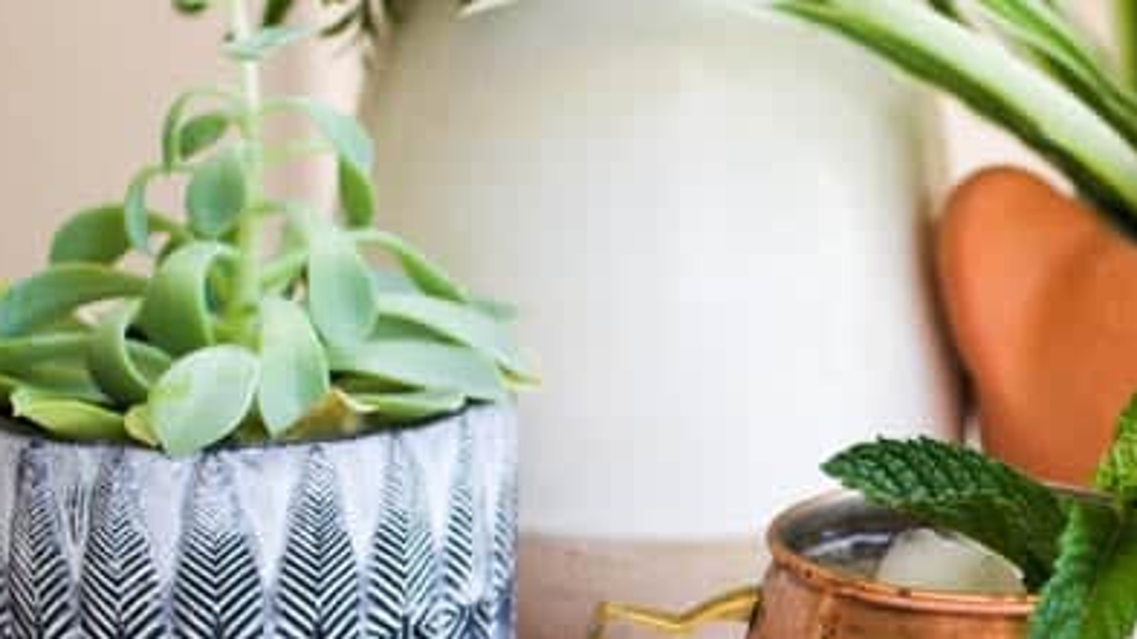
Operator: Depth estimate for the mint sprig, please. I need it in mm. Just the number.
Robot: 671
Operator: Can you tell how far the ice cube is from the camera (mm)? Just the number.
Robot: 685
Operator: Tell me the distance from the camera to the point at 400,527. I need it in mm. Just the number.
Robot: 718
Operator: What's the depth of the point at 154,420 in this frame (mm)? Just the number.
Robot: 688
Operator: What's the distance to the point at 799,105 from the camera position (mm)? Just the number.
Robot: 831
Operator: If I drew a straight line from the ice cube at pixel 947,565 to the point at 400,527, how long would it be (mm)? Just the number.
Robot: 110
